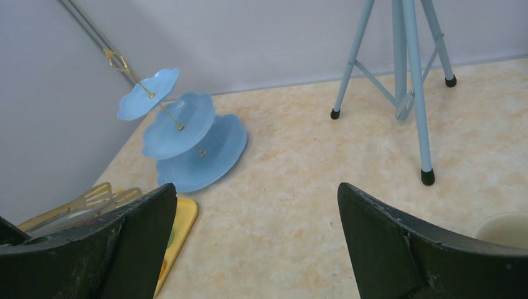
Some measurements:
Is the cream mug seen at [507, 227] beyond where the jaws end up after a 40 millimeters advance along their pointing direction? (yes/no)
no
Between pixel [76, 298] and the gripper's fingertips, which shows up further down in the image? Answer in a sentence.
Pixel [76, 298] is further down in the image.
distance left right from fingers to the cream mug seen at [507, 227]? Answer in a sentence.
The lateral move that lines the hand up with the cream mug seen at [507, 227] is 240 millimeters right.
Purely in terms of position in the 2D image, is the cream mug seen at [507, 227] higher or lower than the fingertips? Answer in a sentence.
The cream mug seen at [507, 227] is lower in the 2D image.
